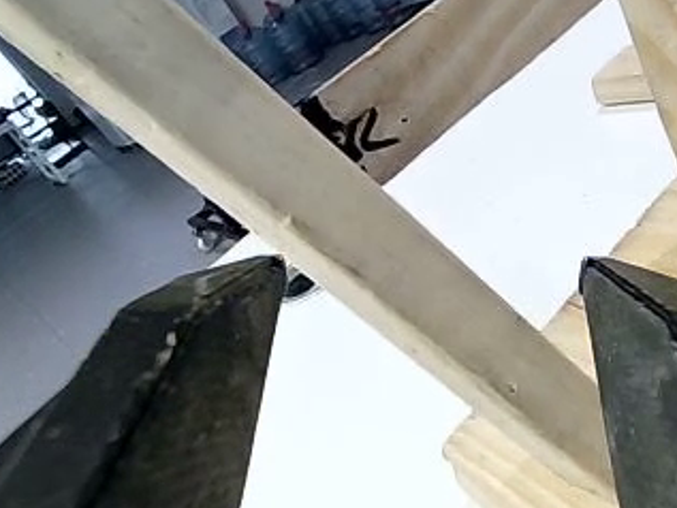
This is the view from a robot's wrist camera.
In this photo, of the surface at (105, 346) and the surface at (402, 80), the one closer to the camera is the surface at (105, 346).
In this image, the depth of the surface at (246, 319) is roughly 8.9 cm.
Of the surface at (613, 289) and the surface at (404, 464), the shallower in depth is the surface at (613, 289).
